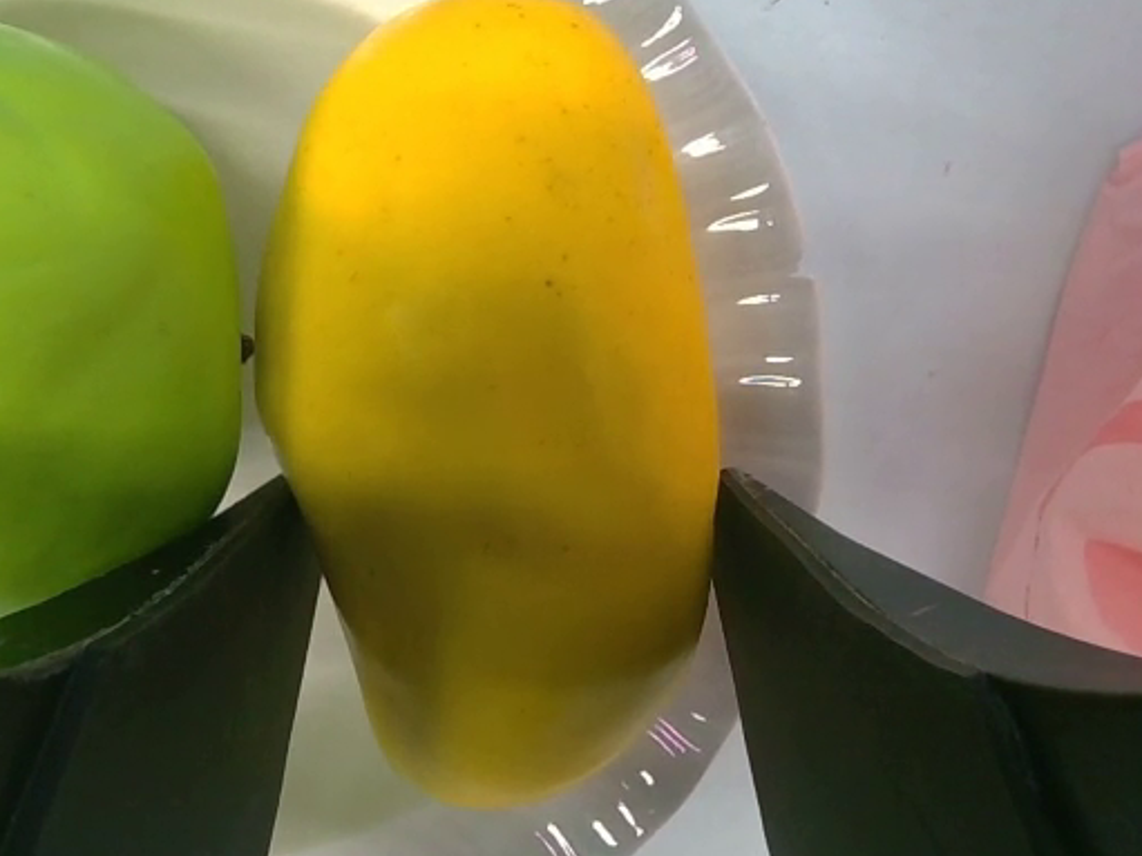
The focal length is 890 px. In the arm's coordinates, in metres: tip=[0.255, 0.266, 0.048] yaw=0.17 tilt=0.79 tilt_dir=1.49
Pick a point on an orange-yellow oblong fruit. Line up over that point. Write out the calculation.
Orange-yellow oblong fruit: pixel (492, 340)
Where the gripper would land: (509, 476)
Gap right in the image ≈ -0.011 m
Gap up in the image ≈ 0.026 m
Image right, in the arm's axes = (cos(yaw), sin(yaw)) = (cos(0.17), sin(0.17)) = (0.986, 0.169)
Image up, in the arm's axes = (-sin(yaw), cos(yaw)) = (-0.169, 0.986)
Move = gap right · image right + gap up · image up = -0.011 · (0.986, 0.169) + 0.026 · (-0.169, 0.986) = (-0.015, 0.024) m
New position = tip + move = (0.255, 0.266) + (-0.015, 0.024) = (0.240, 0.290) m
Length of the move = √((-0.015)² + 0.024²) = 0.028 m
Already lined up (within 0.02 m)? 0.028 ≥ 0.02, so no
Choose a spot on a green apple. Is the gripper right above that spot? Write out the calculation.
Green apple: pixel (1, 316)
Where the gripper would land: (509, 476)
Gap right in the image ≈ -0.062 m
Gap up in the image ≈ 0.031 m
Image right, in the arm's axes = (cos(yaw), sin(yaw)) = (cos(0.17), sin(0.17)) = (0.986, 0.169)
Image up, in the arm's axes = (-sin(yaw), cos(yaw)) = (-0.169, 0.986)
Move = gap right · image right + gap up · image up = -0.062 · (0.986, 0.169) + 0.031 · (-0.169, 0.986) = (-0.066, 0.020) m
New position = tip + move = (0.255, 0.266) + (-0.066, 0.020) = (0.189, 0.286) m
Length of the move = √((-0.066)² + 0.020²) = 0.069 m
Lined up (within 0.02 m)? 0.069 ≥ 0.02, so no
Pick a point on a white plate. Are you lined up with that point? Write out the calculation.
White plate: pixel (747, 249)
Where the gripper would land: (509, 476)
Gap right in the image ≈ 0.059 m
Gap up in the image ≈ 0.038 m
Image right, in the arm's axes = (cos(yaw), sin(yaw)) = (cos(0.17), sin(0.17)) = (0.986, 0.169)
Image up, in the arm's axes = (-sin(yaw), cos(yaw)) = (-0.169, 0.986)
Move = gap right · image right + gap up · image up = 0.059 · (0.986, 0.169) + 0.038 · (-0.169, 0.986) = (0.052, 0.047) m
New position = tip + move = (0.255, 0.266) + (0.052, 0.047) = (0.307, 0.313) m
Length of the move = √(0.052² + 0.047²) = 0.070 m
Lined up (within 0.02 m)? 0.070 ≥ 0.02, so no
